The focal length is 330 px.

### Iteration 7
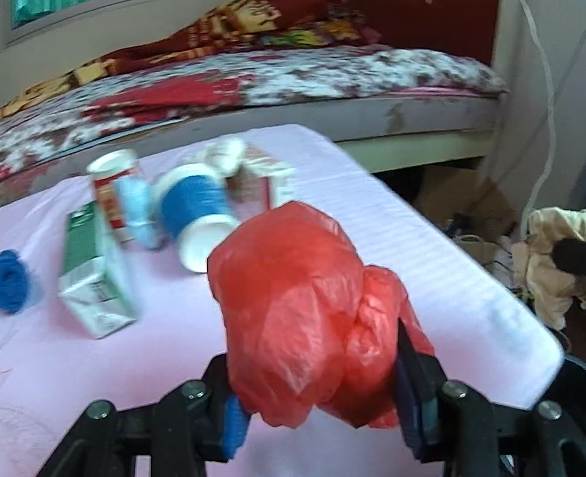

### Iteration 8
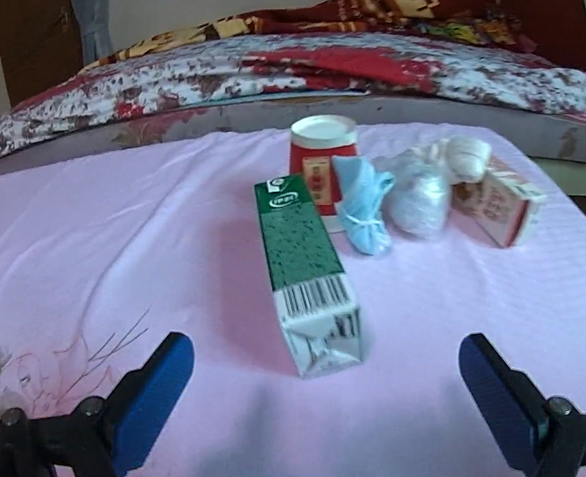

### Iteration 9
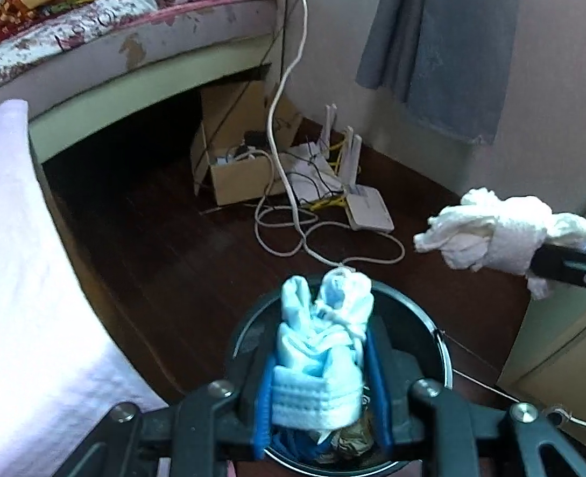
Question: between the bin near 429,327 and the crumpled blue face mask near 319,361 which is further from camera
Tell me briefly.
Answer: The bin is farther.

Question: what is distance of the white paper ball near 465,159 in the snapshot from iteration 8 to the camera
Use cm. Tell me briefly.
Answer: Around 23.5cm.

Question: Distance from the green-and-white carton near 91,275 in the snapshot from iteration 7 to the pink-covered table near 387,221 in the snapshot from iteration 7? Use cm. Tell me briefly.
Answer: Looks like 26.6cm.

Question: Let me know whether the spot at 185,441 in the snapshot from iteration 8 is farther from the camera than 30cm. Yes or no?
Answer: No.

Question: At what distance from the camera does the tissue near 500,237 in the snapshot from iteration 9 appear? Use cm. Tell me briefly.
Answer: 13.9cm from the camera.

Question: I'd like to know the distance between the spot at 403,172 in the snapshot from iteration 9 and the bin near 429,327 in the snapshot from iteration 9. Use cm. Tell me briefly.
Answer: approx 59.3cm

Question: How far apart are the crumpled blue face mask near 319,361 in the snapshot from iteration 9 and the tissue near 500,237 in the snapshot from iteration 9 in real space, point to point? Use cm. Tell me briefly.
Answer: 11.2cm

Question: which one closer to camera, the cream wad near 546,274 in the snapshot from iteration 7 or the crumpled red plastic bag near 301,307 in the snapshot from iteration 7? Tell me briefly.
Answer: It's the crumpled red plastic bag.

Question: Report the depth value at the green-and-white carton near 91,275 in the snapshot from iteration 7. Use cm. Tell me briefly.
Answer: Maybe 19.8cm.

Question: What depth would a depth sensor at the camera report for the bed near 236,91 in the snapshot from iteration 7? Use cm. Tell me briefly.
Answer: That's 57.0cm.

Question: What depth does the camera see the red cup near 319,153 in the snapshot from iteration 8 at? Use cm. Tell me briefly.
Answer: About 23.8cm.

